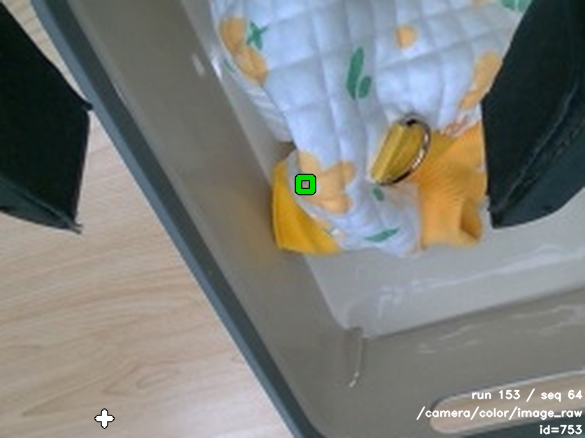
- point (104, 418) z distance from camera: 401mm.
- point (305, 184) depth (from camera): 178mm.
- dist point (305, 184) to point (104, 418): 301mm.
